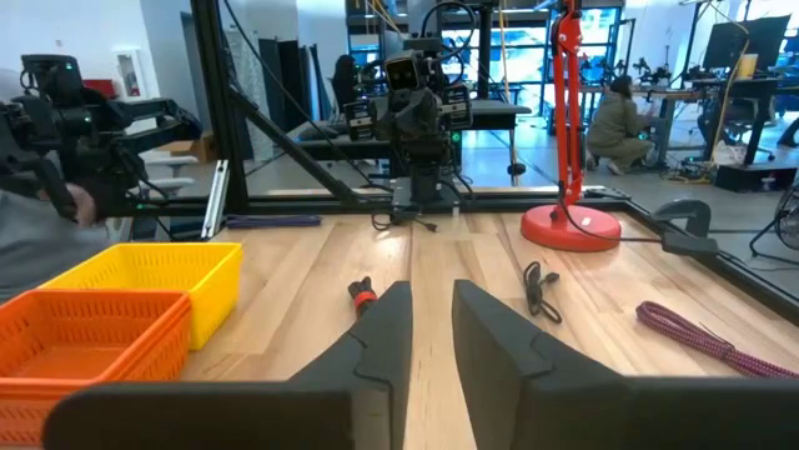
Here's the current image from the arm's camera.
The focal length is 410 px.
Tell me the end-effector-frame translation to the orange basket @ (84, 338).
In the gripper's own frame, the offset from the fingertips to the orange basket @ (84, 338) is 30.0 cm to the left, 17.0 cm down and 21.5 cm forward.
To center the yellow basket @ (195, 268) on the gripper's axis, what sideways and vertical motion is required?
Shift 24.0 cm to the left and 14.9 cm down.
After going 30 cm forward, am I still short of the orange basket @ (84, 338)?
no
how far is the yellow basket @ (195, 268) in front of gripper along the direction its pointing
Estimated 31.9 cm.
